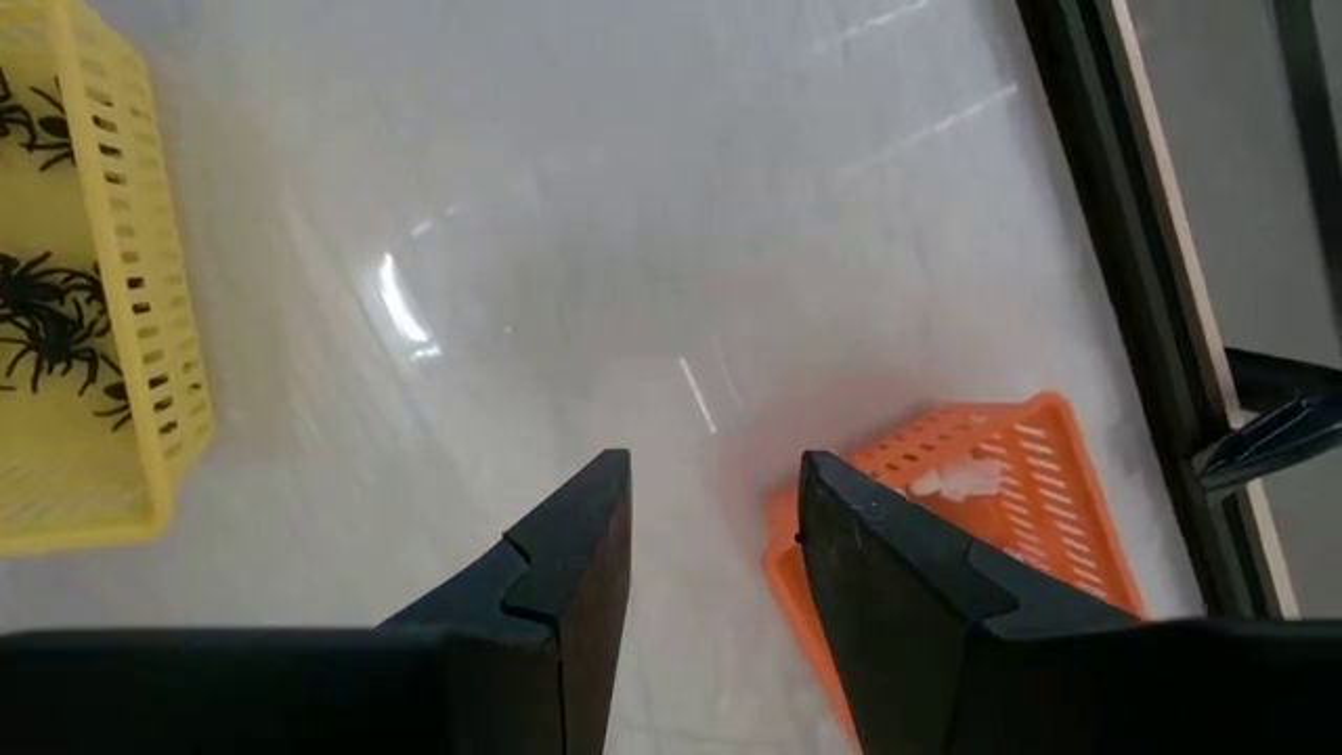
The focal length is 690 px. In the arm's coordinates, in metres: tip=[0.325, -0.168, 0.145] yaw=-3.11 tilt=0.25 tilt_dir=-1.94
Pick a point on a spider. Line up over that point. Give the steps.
Spider: pixel (57, 334)
Going straight down, the gripper lands at: (656, 374)
Gap right in the picture ≈ -0.196 m
Gap up in the picture ≈ 0.017 m
Picture right, in the arm's axes = (cos(yaw), sin(yaw)) = (cos(-3.11), sin(-3.11)) = (-1.000, -0.032)
Picture up, in the arm's axes = (-sin(yaw), cos(yaw)) = (0.032, -1.000)
Move = gap right × picture right + gap up × picture up = -0.196 × (-1.000, -0.032) + 0.017 × (0.032, -1.000) = (0.197, -0.011) m
Goal = tip + move = (0.325, -0.168) + (0.197, -0.011) = (0.522, -0.179) m
Length of the move = √(0.197² + (-0.011)²) = 0.197 m
Already lined up (within 0.02 m)? 0.197 ≥ 0.02, so no
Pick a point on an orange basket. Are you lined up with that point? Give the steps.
Orange basket: pixel (1045, 523)
Going straight down, the gripper lands at: (656, 374)
Gap right in the picture ≈ 0.147 m
Gap up in the picture ≈ -0.057 m
Picture right, in the arm's axes = (cos(yaw), sin(yaw)) = (cos(-3.11), sin(-3.11)) = (-1.000, -0.032)
Picture up, in the arm's axes = (-sin(yaw), cos(yaw)) = (0.032, -1.000)
Move = gap right × picture right + gap up × picture up = 0.147 × (-1.000, -0.032) + (-0.057) × (0.032, -1.000) = (-0.149, 0.052) m
Goal = tip + move = (0.325, -0.168) + (-0.149, 0.052) = (0.176, -0.116) m
Length of the move = √((-0.149)² + 0.052²) = 0.158 m
Lined up (within 0.02 m)? 0.158 ≥ 0.02, so no
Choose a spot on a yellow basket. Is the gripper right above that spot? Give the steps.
Yellow basket: pixel (91, 475)
Going straight down, the gripper lands at: (656, 374)
Gap right in the picture ≈ -0.183 m
Gap up in the picture ≈ -0.027 m
Picture right, in the arm's axes = (cos(yaw), sin(yaw)) = (cos(-3.11), sin(-3.11)) = (-1.000, -0.032)
Picture up, in the arm's axes = (-sin(yaw), cos(yaw)) = (0.032, -1.000)
Move = gap right × picture right + gap up × picture up = -0.183 × (-1.000, -0.032) + (-0.027) × (0.032, -1.000) = (0.182, 0.033) m
Goal = tip + move = (0.325, -0.168) + (0.182, 0.033) = (0.507, -0.135) m
Length of the move = √(0.182² + 0.033²) = 0.185 m
Lined up (within 0.02 m)? 0.185 ≥ 0.02, so no
